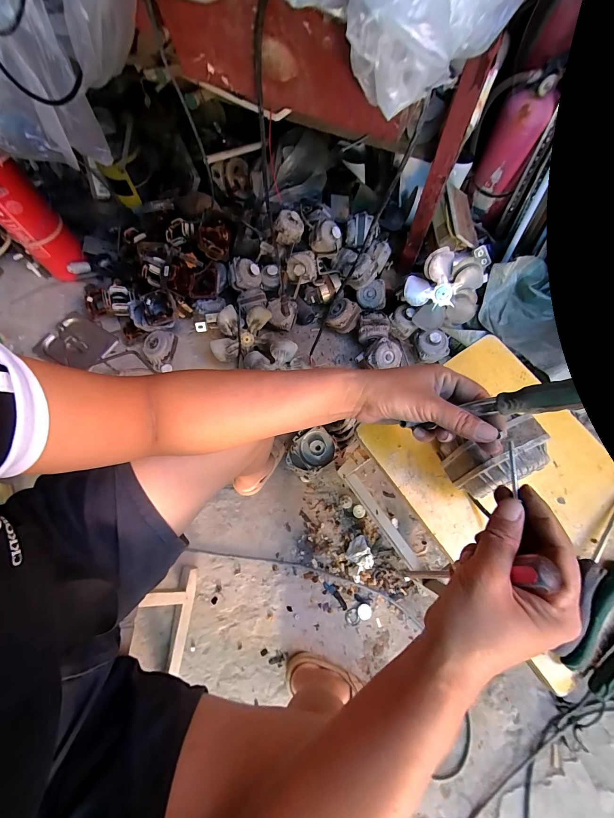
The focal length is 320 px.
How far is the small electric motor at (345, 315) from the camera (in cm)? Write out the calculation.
Edge pixels: (353, 301), (336, 332)
True size ≈ 9.9 cm
Size in the image = √((353 − 336)² + (332 − 301)²) = 35 px
Distance = focal length × true size / size in the image = 320 × 9.9 / 35 = 90.5 cm
